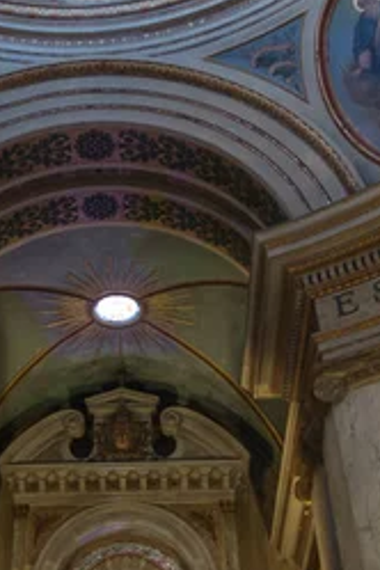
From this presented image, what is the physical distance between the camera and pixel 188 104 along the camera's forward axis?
40.0 ft

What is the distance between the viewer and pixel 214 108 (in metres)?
12.1

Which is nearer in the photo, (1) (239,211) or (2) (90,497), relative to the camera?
(1) (239,211)

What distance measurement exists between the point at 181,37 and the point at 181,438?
7.50 metres

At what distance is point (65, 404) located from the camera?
17.4 meters

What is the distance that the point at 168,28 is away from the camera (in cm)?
1277

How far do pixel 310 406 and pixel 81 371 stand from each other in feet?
24.1

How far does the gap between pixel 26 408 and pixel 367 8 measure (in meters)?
9.19

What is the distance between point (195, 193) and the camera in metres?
12.8

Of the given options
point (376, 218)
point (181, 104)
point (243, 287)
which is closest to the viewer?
point (376, 218)

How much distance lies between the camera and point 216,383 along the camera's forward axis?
54.6 feet

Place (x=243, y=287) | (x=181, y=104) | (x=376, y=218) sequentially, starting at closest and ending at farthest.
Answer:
1. (x=376, y=218)
2. (x=181, y=104)
3. (x=243, y=287)

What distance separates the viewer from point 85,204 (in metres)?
13.3

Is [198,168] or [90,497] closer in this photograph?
[198,168]

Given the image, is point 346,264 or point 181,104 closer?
point 346,264

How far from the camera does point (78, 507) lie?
54.5 ft

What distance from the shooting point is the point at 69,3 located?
1348 cm

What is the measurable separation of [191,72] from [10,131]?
8.06 feet

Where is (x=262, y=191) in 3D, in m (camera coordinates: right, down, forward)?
(0.85, -1.13, 11.57)

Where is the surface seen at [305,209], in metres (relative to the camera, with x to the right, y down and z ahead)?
(1.28, -0.86, 10.94)

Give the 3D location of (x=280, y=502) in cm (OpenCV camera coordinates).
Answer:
(129, 316, 1460)

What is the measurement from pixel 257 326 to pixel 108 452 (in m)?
6.64

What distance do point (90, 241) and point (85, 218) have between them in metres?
0.78
